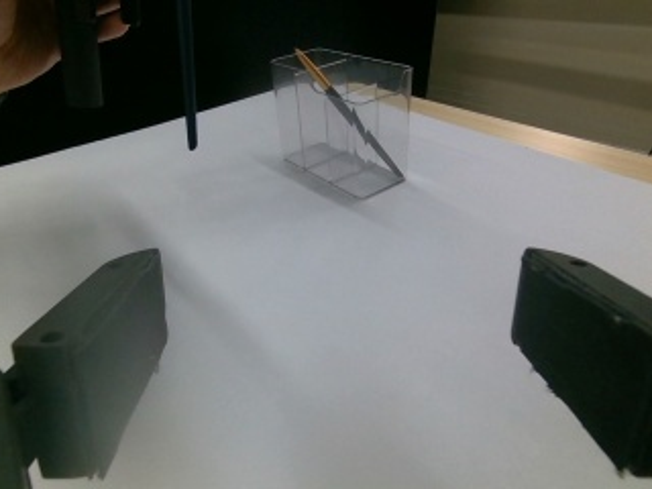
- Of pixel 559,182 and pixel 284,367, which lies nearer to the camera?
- pixel 284,367
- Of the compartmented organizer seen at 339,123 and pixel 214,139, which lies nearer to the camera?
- the compartmented organizer seen at 339,123
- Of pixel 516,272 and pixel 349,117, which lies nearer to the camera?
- pixel 516,272
